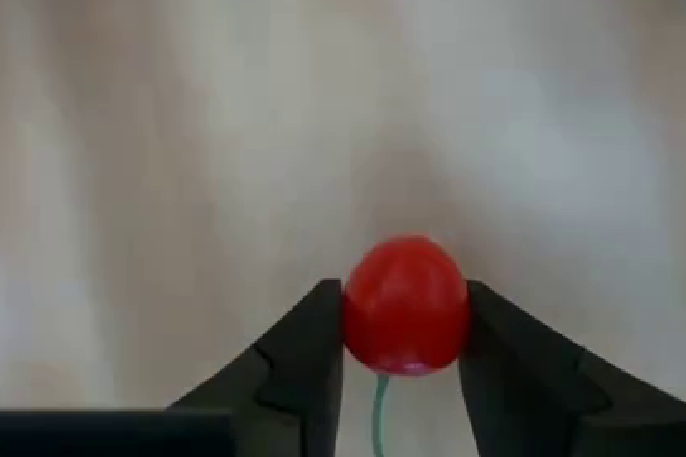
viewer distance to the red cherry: 3.5 inches.
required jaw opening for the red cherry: 0.9 inches.
